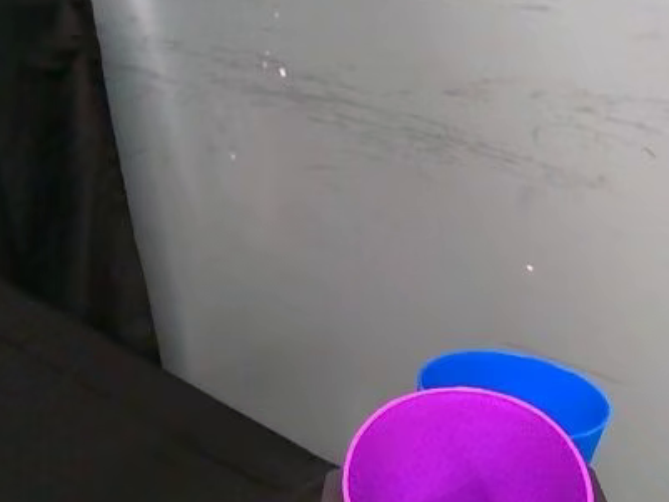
Operator: the depth at the spot at pixel (236, 219)? Measure in mm. Leave out the unit.
Robot: 879
Operator: closer one? the spot at pixel (521, 351) / the spot at pixel (157, 426)
Robot: spot at pixel (157, 426)
Operator: How far is the spot at pixel (204, 336) from me, looking through this camera? Measure in mm. Leave out the unit.
Robot: 1017
